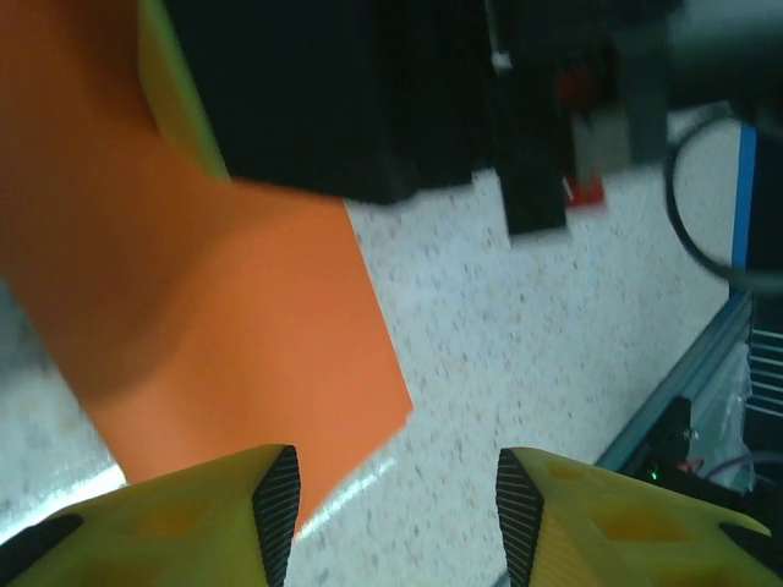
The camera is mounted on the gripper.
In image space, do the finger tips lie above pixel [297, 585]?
Yes.
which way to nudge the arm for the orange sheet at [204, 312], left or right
Left, I think.
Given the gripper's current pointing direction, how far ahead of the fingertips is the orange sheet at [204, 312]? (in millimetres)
About 47 millimetres.
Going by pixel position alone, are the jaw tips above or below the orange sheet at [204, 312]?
In the photo, the jaw tips are below the orange sheet at [204, 312].
